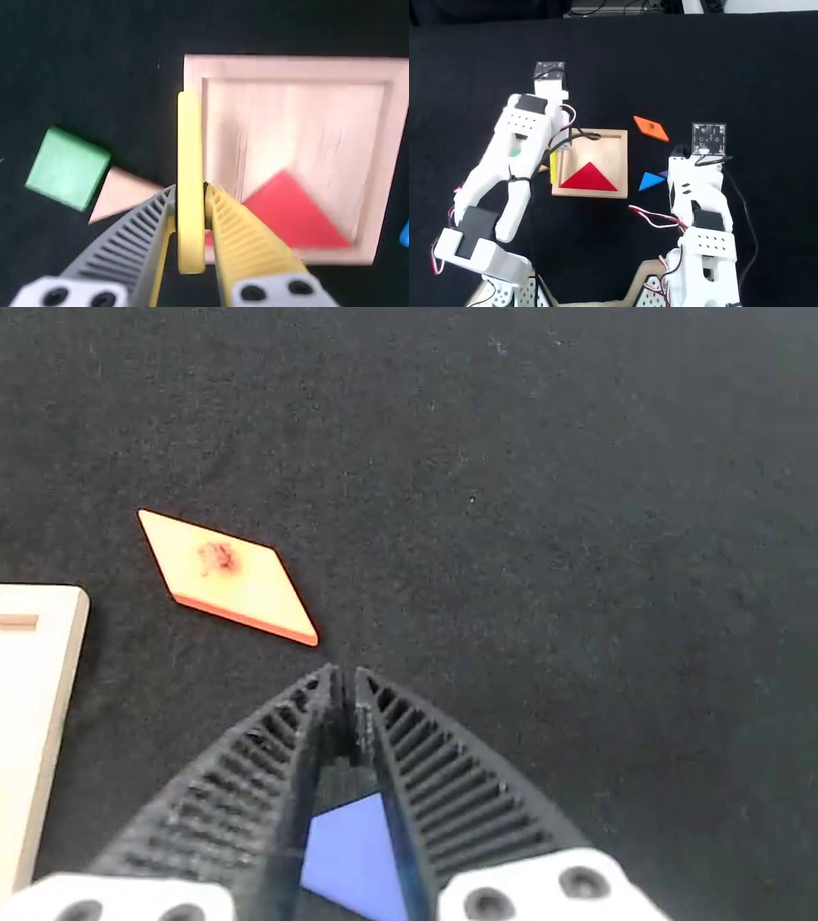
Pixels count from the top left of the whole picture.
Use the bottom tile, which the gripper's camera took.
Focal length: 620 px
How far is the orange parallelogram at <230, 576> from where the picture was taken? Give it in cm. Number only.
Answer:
19.7
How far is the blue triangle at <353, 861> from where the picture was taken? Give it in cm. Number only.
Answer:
16.4
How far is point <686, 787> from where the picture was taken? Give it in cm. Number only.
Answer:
18.7
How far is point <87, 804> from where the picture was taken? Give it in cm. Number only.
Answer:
17.0
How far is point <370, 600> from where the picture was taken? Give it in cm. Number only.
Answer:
20.7
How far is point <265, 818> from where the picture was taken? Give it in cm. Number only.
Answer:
9.0
